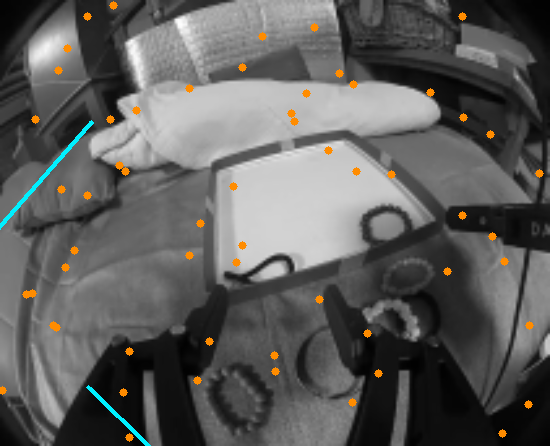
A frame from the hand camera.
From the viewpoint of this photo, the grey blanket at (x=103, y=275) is 10.0 inches away.
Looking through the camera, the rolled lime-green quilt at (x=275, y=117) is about 14.4 inches away.
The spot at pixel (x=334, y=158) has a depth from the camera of 13.1 inches.
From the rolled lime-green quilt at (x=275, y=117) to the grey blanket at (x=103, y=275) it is 16.6 inches.
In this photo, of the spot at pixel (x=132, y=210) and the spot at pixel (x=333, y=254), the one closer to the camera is the spot at pixel (x=333, y=254).
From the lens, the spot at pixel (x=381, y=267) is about 7.4 inches away.
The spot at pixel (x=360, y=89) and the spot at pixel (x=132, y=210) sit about 23.4 inches from each other.
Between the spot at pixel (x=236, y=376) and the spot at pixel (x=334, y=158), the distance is 13.4 inches.
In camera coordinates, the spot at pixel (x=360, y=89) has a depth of 15.0 inches.
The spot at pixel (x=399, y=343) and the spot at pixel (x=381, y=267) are 5.3 inches apart.
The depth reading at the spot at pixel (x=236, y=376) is 5.6 inches.
